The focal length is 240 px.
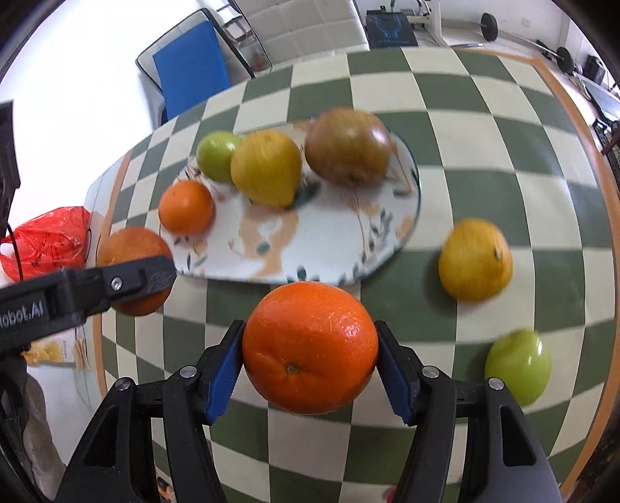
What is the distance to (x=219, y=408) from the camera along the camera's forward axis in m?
0.067

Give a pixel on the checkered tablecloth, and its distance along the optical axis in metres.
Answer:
(484,174), 0.162 metres

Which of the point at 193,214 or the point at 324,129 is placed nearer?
the point at 324,129

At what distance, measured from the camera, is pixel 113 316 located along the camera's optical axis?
0.312 metres

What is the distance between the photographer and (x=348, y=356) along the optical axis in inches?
3.37

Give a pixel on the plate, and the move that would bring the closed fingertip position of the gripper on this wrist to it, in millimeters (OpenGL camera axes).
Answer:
(329, 252), offset (16, 45, -61)

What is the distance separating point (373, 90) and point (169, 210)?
0.843 feet

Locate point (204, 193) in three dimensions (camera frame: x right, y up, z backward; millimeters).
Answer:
(-103, 69, -216)

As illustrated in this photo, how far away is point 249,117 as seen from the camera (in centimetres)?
26.7

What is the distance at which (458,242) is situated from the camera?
12.9 centimetres

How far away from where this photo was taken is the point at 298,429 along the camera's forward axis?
0.595 feet

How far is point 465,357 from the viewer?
14.8 cm

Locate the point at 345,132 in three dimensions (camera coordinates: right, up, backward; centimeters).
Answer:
(2.5, 8.6, -13.9)

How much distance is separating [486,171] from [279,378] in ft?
0.754

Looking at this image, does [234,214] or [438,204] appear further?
[234,214]

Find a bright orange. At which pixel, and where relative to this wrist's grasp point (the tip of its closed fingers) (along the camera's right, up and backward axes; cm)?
(310, 346), offset (0.0, 0.5, 4.3)

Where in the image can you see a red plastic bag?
(47, 244)

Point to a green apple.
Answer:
(518, 365)

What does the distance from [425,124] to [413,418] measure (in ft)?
0.797

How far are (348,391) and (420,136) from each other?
0.725 ft

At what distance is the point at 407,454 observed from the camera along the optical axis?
0.476 ft

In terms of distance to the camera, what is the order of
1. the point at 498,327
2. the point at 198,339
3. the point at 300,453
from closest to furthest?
the point at 498,327
the point at 300,453
the point at 198,339

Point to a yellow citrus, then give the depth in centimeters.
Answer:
(476, 258), 11.6 centimeters
